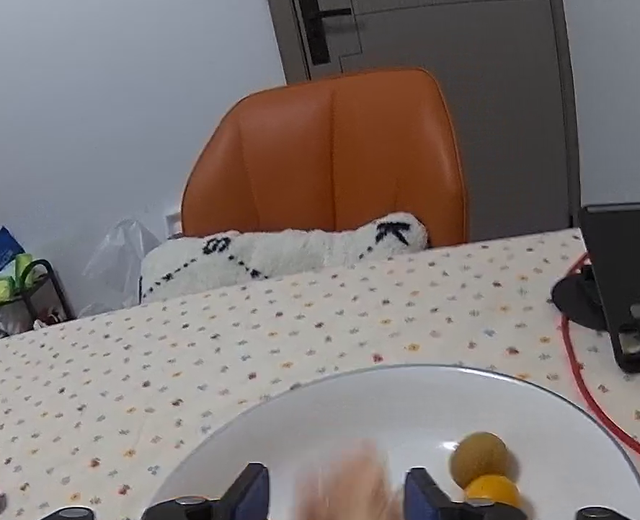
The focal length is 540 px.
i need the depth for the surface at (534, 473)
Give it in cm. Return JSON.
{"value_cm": 20.8}
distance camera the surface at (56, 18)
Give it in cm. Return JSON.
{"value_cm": 153.2}
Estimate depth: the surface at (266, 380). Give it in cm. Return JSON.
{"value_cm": 35.7}
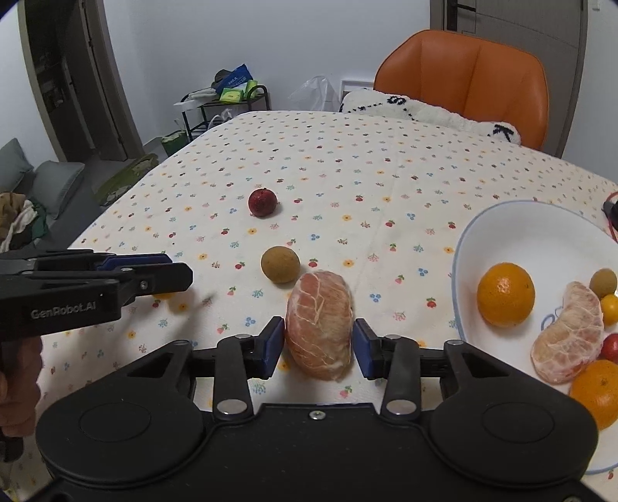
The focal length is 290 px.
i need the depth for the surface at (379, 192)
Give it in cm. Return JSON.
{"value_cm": 26.8}
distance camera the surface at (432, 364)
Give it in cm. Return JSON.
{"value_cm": 8.6}
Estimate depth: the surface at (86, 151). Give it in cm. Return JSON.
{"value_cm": 250.3}
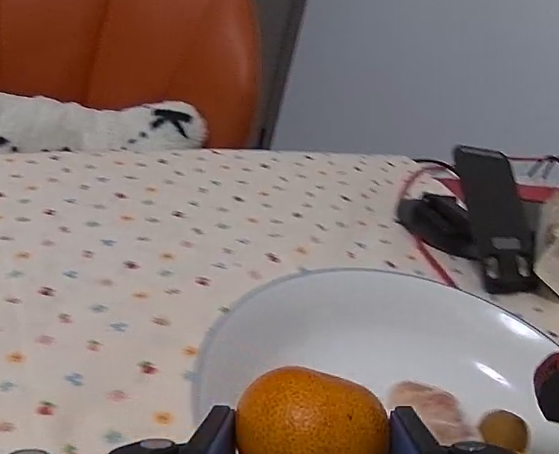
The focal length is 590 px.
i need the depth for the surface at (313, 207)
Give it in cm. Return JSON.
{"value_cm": 44.9}
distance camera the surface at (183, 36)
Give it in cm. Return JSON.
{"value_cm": 71.2}
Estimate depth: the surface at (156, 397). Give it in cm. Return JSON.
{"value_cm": 25.3}
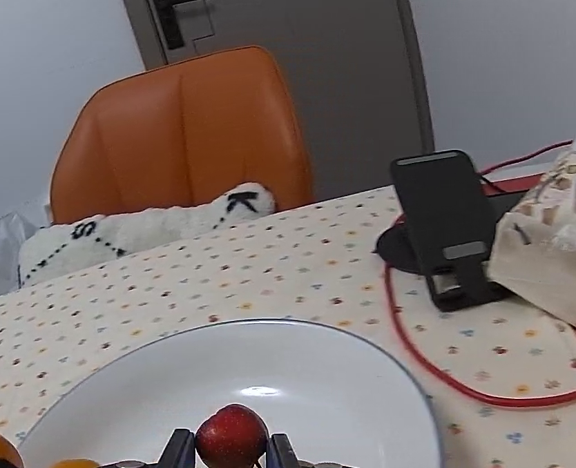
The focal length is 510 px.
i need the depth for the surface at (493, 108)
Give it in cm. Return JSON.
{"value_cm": 128.2}
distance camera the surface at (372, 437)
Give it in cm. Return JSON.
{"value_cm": 21.6}
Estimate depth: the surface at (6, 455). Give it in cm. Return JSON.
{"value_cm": 16.3}
